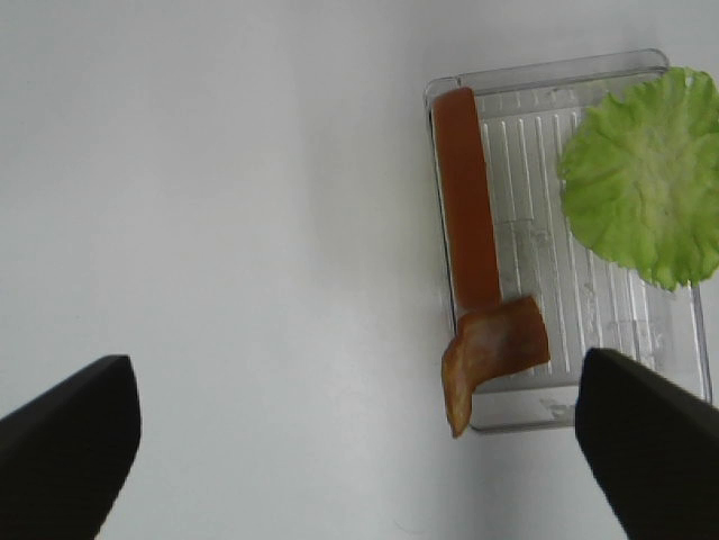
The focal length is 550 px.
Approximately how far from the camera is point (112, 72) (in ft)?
1.226

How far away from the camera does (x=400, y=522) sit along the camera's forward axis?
0.359 metres

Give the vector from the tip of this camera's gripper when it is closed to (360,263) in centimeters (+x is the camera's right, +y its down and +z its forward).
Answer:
(0.2, -2.0, 24.1)

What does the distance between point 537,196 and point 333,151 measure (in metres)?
0.135

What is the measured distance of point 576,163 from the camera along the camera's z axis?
0.344 meters

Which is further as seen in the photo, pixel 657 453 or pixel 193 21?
pixel 193 21

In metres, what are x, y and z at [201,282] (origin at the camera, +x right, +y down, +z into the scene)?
(-0.103, 0.025, 0.368)

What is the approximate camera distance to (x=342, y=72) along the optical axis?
1.194 ft

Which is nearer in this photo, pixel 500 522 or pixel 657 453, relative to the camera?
pixel 657 453

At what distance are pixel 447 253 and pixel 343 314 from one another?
0.078 meters

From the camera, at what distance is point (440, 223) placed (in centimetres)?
35.9

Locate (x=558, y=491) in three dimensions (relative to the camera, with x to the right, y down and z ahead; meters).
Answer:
(0.127, 0.155, 0.353)

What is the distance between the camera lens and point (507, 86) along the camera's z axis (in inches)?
12.71

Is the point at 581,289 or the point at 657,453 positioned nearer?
the point at 657,453

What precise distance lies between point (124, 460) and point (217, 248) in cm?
26.2

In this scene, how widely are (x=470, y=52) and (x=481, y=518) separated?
29.7 centimetres

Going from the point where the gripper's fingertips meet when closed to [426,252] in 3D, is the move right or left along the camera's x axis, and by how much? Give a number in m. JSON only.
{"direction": "right", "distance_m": 0.045}

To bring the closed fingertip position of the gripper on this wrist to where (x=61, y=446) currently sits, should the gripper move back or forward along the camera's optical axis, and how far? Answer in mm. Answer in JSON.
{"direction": "back", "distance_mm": 29}

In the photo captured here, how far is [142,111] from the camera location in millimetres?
372

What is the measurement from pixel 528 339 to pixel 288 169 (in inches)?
7.42

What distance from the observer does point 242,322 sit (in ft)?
1.202

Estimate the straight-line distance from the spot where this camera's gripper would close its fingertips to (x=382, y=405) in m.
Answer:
0.251

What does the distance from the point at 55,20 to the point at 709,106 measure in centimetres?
40.1

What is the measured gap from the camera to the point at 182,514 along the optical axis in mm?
368

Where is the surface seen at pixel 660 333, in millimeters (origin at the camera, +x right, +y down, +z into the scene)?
(189, 55, 350)
